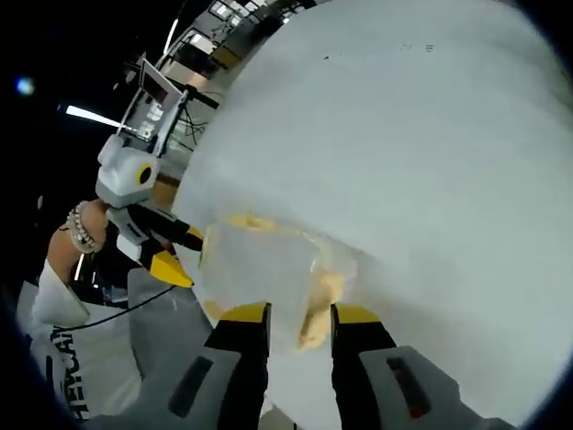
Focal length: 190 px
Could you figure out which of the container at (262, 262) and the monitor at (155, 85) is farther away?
monitor

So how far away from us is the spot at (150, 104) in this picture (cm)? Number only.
348.1

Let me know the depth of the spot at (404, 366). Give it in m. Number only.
0.042

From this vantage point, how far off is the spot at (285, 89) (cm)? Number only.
35.0

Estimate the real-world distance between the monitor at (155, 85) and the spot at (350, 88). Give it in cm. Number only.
78.8

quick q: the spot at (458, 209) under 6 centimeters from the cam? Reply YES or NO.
NO

